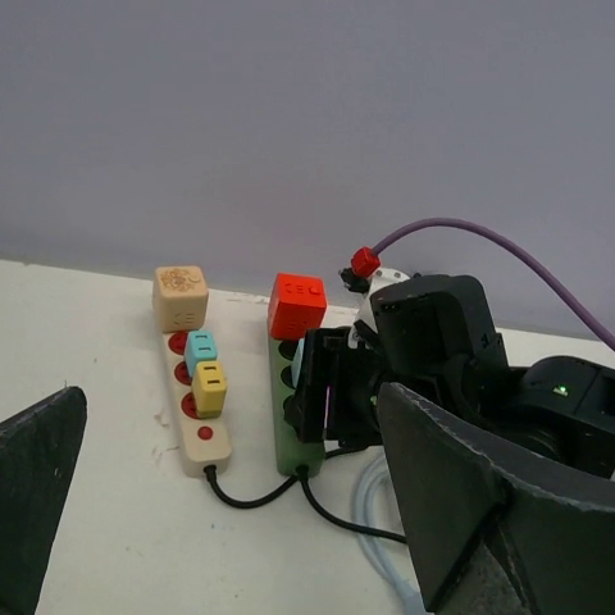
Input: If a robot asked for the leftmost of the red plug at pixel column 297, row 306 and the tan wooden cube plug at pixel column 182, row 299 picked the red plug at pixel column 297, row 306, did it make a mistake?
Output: yes
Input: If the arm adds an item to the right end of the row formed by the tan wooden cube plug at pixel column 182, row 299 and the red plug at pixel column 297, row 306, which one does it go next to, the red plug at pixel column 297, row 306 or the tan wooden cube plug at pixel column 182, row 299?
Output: the red plug
